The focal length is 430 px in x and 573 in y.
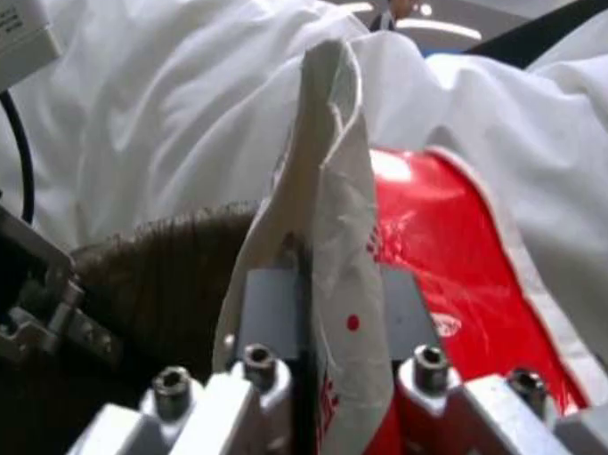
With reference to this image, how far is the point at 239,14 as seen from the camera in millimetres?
349

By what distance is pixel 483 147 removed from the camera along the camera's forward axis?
0.281m

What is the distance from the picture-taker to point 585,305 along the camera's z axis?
0.246m

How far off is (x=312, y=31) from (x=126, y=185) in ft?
0.558

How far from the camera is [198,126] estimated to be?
323 mm

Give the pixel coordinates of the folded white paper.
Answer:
[336, 237]

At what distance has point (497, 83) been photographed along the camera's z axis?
1.012 feet

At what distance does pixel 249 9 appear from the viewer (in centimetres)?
35.1

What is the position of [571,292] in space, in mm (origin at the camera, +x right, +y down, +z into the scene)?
(151, 28, 249)

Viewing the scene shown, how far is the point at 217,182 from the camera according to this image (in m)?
0.309

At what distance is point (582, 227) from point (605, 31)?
0.421 ft

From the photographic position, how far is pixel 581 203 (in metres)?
0.255

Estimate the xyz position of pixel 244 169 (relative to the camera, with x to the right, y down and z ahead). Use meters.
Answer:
(-0.042, -0.031, 0.306)

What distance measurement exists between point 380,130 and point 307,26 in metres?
0.093

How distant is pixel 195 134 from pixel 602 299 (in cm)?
27.1
